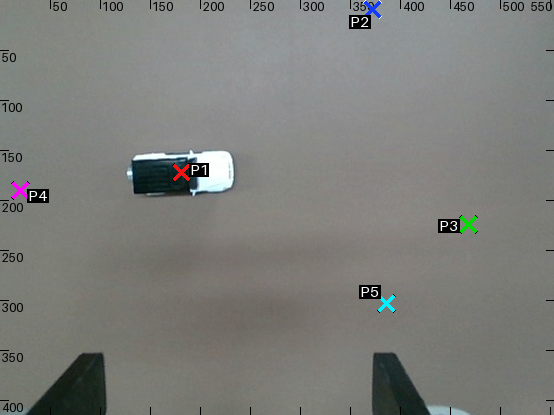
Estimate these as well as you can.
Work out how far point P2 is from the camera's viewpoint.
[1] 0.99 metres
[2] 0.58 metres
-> 2
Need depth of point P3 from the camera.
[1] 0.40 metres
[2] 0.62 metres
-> 2
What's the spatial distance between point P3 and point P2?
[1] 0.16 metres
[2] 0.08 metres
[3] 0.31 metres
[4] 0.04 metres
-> 3
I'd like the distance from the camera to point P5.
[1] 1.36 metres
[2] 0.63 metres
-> 2
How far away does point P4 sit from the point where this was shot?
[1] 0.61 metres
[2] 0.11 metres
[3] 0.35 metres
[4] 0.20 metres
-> 1
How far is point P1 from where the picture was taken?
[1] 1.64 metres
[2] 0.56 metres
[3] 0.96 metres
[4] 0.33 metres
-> 2
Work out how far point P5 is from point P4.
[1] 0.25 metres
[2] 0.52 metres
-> 2
